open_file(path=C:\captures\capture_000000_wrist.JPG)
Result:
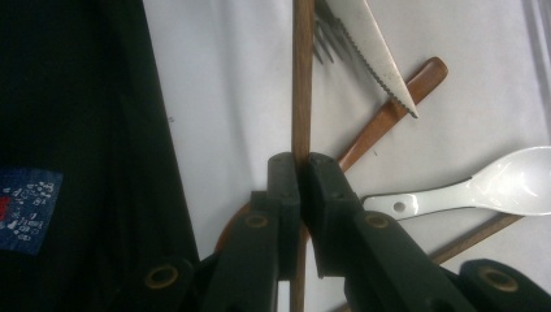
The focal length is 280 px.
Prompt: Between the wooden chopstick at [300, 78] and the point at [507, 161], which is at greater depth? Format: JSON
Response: {"value": "point at [507, 161]"}

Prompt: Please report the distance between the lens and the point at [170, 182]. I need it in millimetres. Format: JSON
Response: {"value_mm": 172}

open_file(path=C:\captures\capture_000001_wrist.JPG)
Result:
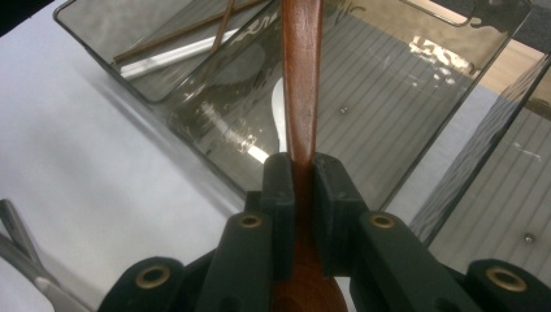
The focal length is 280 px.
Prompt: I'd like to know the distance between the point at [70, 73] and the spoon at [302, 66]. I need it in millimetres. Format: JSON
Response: {"value_mm": 352}

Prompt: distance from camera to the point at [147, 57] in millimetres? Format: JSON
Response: {"value_mm": 318}

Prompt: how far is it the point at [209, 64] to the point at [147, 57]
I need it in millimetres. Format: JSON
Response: {"value_mm": 141}

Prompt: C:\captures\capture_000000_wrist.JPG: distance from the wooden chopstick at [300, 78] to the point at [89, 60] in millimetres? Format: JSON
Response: {"value_mm": 155}

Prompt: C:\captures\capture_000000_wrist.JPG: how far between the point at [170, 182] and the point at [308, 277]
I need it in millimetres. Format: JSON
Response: {"value_mm": 101}

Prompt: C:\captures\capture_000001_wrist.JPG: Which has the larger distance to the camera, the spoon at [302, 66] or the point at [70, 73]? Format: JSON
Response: {"value": "point at [70, 73]"}

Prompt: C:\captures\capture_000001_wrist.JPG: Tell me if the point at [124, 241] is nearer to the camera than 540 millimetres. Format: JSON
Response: {"value": true}

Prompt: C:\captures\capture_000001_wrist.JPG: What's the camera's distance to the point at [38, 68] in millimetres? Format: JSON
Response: {"value_mm": 331}

